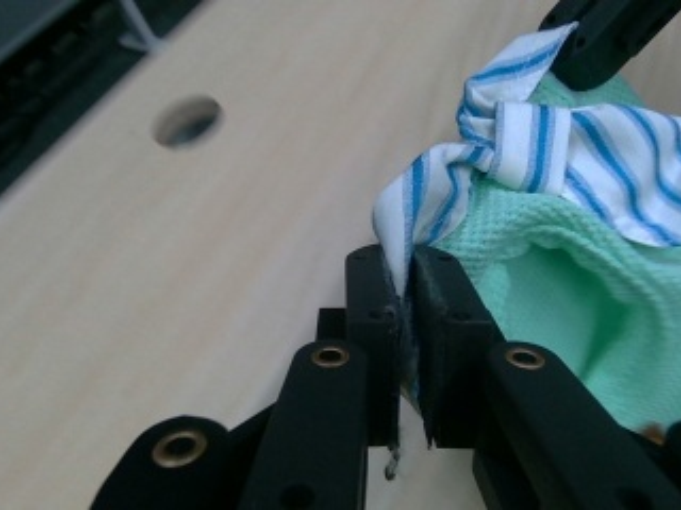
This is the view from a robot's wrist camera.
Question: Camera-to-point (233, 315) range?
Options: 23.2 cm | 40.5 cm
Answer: 23.2 cm

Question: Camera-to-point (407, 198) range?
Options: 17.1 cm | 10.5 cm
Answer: 10.5 cm

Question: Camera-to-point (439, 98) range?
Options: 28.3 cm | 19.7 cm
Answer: 28.3 cm

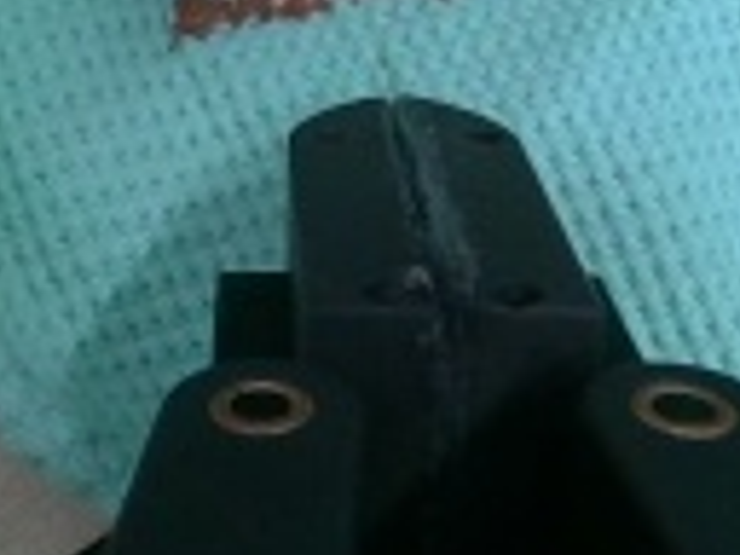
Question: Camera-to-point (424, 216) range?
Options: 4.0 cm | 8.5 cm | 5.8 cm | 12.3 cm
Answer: 8.5 cm

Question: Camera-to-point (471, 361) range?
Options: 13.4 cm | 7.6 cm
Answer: 7.6 cm

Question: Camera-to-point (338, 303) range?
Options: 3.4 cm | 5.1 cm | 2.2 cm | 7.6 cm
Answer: 7.6 cm

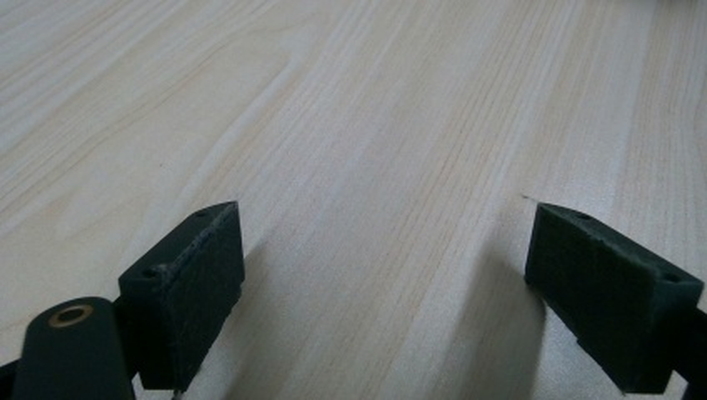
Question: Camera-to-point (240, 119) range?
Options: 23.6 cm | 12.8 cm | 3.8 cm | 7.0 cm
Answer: 12.8 cm

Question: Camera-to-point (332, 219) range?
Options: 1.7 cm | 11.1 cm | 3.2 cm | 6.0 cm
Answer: 11.1 cm

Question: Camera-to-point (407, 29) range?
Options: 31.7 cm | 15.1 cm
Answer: 15.1 cm

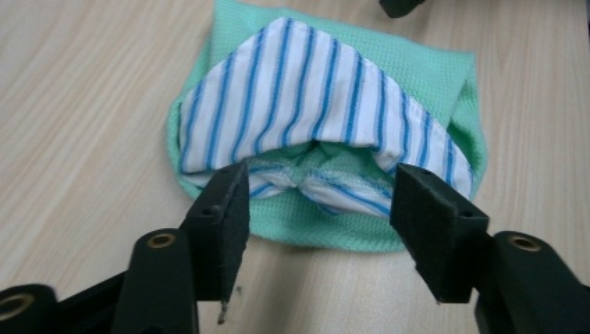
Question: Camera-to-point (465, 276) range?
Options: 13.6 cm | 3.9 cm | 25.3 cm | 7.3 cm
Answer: 7.3 cm

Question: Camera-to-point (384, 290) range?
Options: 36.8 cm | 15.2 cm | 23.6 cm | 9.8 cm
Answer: 15.2 cm

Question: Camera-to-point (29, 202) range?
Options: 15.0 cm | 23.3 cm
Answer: 15.0 cm

